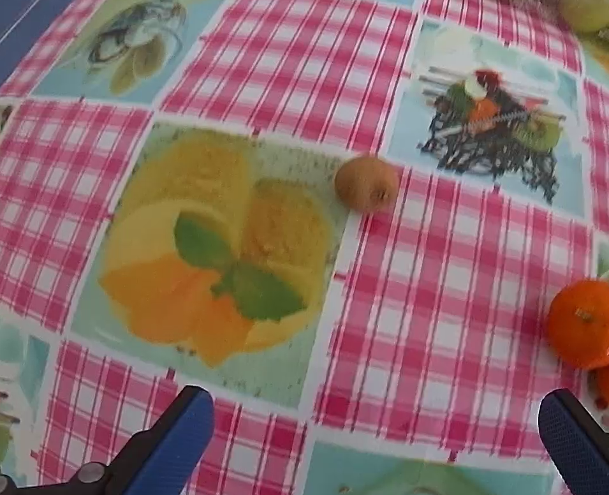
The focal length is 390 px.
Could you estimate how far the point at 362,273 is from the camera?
16.6cm

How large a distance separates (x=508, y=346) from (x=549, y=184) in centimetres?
9.3

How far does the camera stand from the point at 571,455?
0.232 feet

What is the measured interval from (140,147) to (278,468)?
0.547 ft

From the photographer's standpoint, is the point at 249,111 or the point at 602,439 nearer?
the point at 602,439

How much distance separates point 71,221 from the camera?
17.9cm

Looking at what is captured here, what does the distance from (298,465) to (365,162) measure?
12.6 cm

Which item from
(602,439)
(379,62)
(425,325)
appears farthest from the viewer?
(379,62)

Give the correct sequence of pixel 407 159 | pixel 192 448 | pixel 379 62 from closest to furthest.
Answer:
pixel 192 448
pixel 407 159
pixel 379 62

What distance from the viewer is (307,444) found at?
14.2 cm

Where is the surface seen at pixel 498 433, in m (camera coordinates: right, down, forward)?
(0.081, 0.080, 0.140)

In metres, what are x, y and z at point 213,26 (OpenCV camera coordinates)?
(-0.064, -0.142, 0.220)

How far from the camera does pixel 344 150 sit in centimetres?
18.6

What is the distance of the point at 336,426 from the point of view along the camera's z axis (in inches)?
5.67

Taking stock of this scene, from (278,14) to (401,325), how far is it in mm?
204

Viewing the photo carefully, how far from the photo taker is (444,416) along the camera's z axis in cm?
14.4

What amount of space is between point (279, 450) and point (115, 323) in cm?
9.1

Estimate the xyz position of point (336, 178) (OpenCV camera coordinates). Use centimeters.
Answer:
(1.3, -2.9, 16.2)

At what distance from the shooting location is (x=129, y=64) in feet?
0.70

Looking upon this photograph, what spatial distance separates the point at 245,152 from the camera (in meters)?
0.19

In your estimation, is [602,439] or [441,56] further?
[441,56]

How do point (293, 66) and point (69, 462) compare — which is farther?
point (293, 66)
